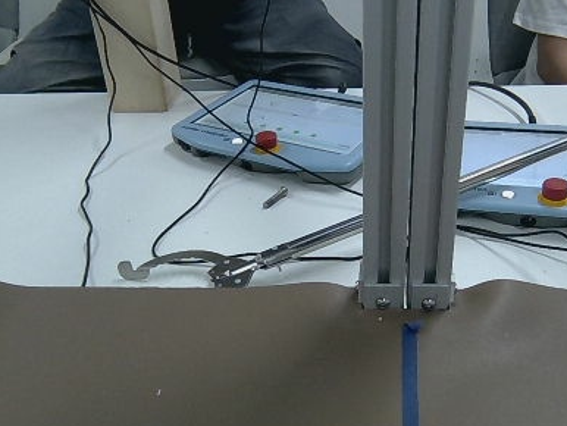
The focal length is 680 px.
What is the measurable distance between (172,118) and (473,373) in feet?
2.542

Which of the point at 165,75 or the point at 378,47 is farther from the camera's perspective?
the point at 165,75

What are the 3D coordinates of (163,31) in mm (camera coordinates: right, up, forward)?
(-188, 286, 1101)

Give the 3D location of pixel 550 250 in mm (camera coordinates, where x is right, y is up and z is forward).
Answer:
(285, -40, 708)

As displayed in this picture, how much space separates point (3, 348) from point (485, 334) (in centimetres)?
33.7

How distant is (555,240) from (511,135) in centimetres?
21.7

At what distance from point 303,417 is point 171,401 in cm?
8.6

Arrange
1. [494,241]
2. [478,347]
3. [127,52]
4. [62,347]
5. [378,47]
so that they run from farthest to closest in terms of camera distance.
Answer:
[127,52] → [494,241] → [62,347] → [478,347] → [378,47]

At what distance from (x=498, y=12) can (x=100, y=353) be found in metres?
1.261

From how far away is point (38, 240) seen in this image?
813 mm

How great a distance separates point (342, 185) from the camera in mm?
866

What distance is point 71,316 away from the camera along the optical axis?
513 mm

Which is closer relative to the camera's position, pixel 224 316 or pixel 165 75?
pixel 224 316

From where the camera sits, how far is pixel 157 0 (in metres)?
1.070

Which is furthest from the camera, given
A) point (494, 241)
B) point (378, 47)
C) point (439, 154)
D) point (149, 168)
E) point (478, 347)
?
point (149, 168)

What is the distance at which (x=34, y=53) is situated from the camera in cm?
128.9

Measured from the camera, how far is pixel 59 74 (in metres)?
1.266

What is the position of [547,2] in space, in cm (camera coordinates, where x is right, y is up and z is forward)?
(48.5, 38.8, 123.7)

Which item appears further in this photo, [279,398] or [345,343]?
[345,343]

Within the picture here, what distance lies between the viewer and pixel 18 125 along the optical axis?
111.0cm

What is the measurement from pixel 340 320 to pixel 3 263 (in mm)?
459

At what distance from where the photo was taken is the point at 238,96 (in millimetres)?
1073

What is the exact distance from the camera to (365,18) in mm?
383
